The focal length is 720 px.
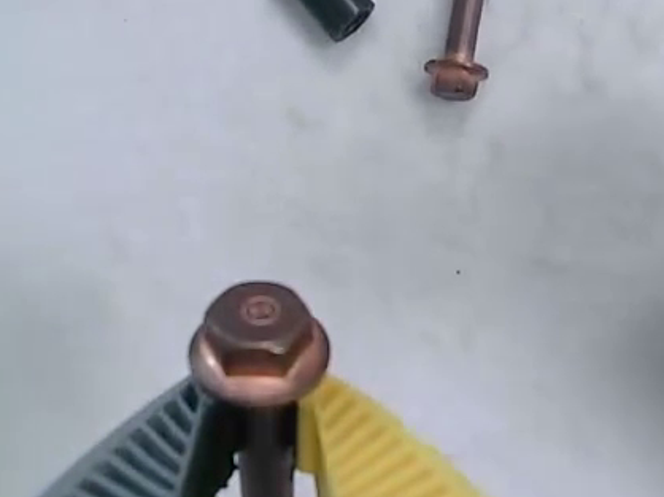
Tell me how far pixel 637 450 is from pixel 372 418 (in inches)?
6.56

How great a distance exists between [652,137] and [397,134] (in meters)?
0.083

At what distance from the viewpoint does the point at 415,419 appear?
25.4 cm

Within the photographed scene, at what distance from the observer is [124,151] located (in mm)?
271

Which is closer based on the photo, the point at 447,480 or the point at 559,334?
the point at 447,480

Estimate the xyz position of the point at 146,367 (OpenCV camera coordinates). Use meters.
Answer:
(-0.071, 0.045, 0.270)

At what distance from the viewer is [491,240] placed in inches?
9.83

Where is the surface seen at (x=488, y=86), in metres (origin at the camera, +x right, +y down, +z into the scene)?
(0.053, -0.055, 0.249)

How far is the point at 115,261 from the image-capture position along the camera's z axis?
272 mm

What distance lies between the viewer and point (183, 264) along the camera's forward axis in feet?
0.877

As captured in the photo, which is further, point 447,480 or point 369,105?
point 369,105

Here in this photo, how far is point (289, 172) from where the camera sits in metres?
0.261

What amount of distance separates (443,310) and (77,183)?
0.482 feet

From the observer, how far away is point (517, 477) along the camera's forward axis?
24.8cm

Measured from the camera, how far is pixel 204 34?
0.265 m

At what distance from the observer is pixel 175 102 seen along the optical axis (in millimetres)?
267

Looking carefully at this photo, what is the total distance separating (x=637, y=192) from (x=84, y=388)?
212mm

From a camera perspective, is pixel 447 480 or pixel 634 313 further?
pixel 634 313

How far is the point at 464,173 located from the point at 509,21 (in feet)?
0.174

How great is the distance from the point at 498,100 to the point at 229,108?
0.096 m

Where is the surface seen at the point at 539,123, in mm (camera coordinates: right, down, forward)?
(70, -42, 247)
